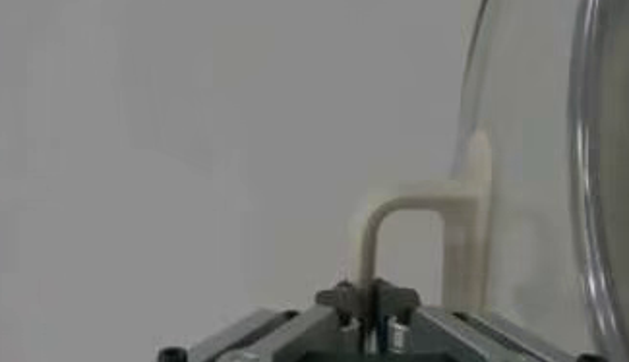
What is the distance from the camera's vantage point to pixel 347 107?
20.50 inches

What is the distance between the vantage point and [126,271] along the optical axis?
566 millimetres

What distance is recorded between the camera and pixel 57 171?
1.820 feet

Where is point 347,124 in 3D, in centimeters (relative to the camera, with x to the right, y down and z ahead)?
(2.8, -4.7, 52.3)

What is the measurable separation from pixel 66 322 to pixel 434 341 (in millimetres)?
473

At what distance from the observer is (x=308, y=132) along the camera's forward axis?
0.528m

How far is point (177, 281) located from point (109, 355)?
0.306ft

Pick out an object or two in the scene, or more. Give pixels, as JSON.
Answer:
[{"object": "glass lid", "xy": [540, 144]}]

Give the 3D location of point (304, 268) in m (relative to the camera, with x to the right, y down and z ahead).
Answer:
(-0.008, 0.073, 0.546)

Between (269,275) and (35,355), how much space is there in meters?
0.225

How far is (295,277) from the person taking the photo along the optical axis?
0.549 metres

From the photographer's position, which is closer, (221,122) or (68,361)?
(221,122)

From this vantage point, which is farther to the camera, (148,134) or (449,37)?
(148,134)

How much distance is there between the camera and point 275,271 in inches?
21.66

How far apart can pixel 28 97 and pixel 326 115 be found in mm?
254

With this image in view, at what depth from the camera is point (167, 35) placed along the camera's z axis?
0.525 m

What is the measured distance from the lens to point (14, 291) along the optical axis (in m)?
0.577

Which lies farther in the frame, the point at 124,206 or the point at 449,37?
the point at 124,206
